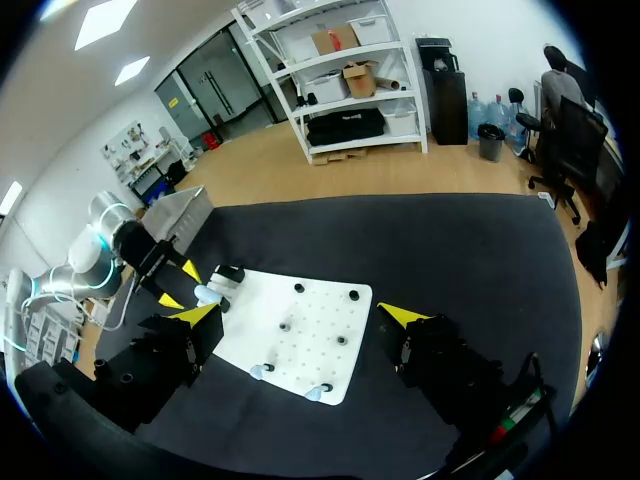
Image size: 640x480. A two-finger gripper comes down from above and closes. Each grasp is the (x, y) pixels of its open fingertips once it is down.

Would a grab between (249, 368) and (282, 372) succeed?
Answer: Yes

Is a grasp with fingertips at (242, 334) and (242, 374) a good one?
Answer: No

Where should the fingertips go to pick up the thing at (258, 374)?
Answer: [[264, 349], [264, 393]]

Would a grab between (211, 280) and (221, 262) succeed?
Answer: No

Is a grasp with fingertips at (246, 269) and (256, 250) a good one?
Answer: No

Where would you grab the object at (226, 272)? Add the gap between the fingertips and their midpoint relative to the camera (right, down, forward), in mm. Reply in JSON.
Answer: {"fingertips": [[229, 287], [237, 265]], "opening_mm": 46, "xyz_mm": [-131, 76, 357]}

